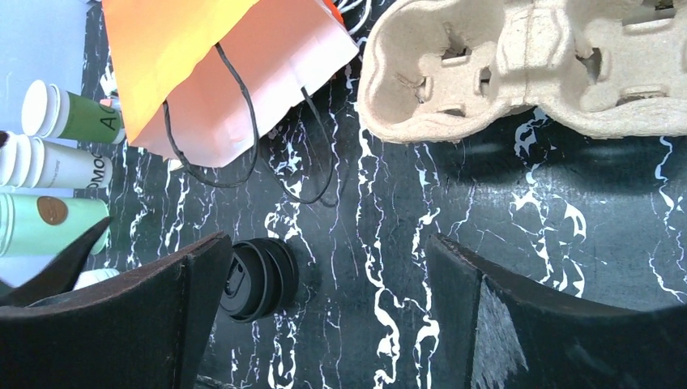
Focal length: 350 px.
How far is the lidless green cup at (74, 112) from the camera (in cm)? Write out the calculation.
Actual span: about 7.2 cm
Edge pixels: (70, 138), (78, 96)
Span in pixels = sqrt((78 - 70)^2 + (138 - 96)^2) = 43 px
Depth = focal length * actual span / span in pixels = 350 * 7.2 / 43 = 58.6 cm
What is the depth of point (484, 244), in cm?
29.8
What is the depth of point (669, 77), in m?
0.185
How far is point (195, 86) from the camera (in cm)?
36.3
